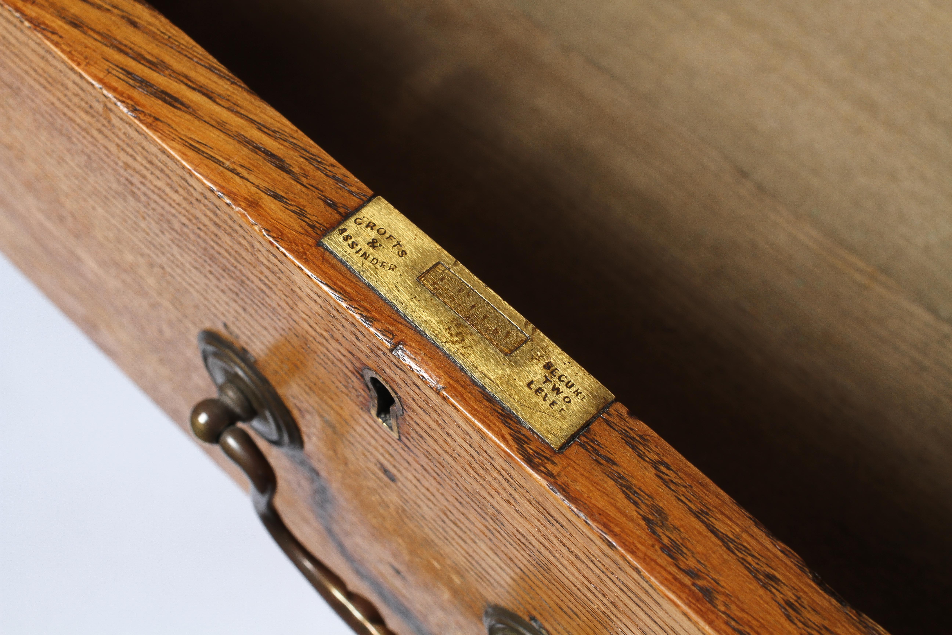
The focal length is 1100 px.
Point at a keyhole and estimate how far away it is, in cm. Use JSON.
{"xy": [383, 403], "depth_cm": 22.0}
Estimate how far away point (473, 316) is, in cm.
20.3
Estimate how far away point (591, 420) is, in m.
0.20
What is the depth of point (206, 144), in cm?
21.2
